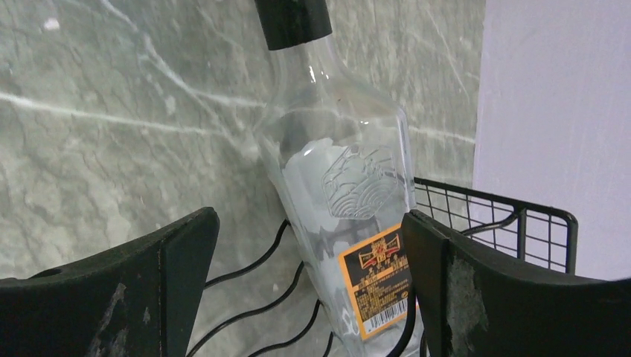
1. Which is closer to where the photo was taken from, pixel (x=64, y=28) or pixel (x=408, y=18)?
pixel (x=64, y=28)
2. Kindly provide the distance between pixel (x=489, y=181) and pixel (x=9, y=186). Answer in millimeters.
400
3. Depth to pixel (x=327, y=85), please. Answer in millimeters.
135
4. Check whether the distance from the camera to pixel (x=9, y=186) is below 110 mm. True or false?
false
